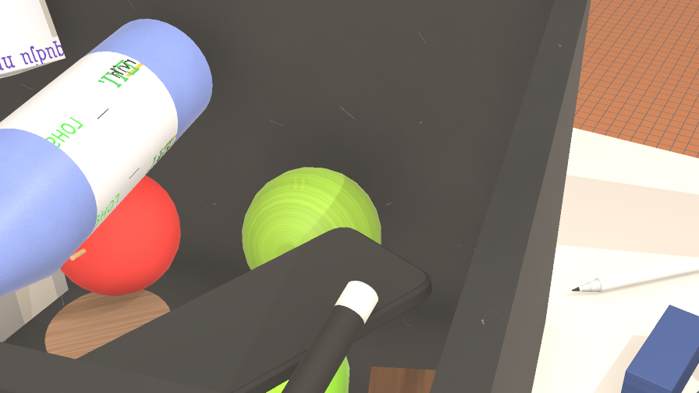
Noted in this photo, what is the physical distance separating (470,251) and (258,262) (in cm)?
12.8

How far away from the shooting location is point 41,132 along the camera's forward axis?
366mm

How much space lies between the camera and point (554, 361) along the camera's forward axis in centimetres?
51.3

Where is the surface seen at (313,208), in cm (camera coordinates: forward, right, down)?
(43.9, -1.8, 0.6)

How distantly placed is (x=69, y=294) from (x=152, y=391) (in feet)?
1.252

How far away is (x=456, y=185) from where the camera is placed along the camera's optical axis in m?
0.488

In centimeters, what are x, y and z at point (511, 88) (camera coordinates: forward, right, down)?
(44.6, 8.0, -5.3)

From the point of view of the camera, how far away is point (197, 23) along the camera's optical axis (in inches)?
18.89

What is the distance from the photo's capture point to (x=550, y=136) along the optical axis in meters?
0.293

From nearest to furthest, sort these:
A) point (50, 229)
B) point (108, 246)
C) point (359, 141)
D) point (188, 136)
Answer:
point (50, 229) → point (108, 246) → point (359, 141) → point (188, 136)

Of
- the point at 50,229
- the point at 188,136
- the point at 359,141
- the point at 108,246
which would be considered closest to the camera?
the point at 50,229

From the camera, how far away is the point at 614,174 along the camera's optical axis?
0.667 meters

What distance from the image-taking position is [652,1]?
107.28 inches

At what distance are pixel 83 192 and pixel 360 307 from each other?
121 mm

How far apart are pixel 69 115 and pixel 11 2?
0.125 metres

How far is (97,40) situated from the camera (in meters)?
0.506

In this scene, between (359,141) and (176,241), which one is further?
(359,141)

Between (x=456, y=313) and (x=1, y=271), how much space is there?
193 mm

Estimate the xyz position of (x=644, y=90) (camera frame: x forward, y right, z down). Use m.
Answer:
(2.275, 0.742, -0.266)

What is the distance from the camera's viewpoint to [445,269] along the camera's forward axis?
52.3cm

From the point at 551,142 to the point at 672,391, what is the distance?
0.229 m

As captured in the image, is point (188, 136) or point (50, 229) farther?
point (188, 136)
